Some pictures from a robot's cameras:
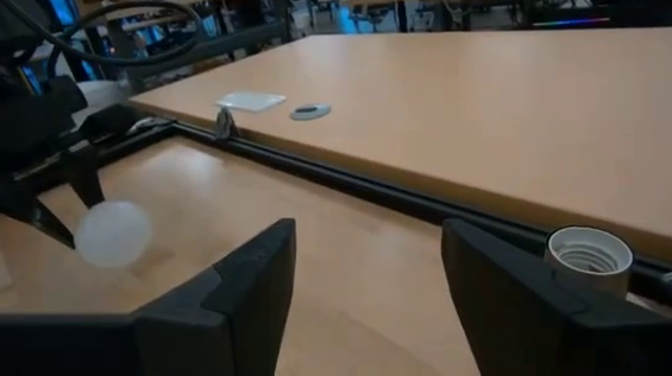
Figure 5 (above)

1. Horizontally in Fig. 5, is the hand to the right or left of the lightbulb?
Right.
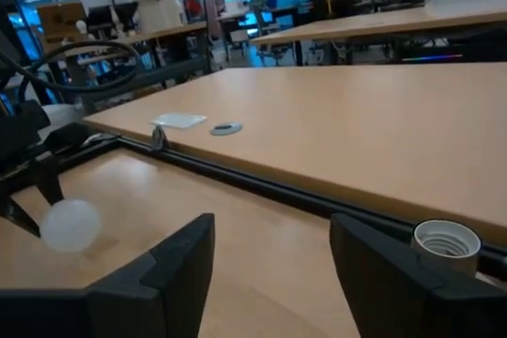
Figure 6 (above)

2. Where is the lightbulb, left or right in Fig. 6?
Left.
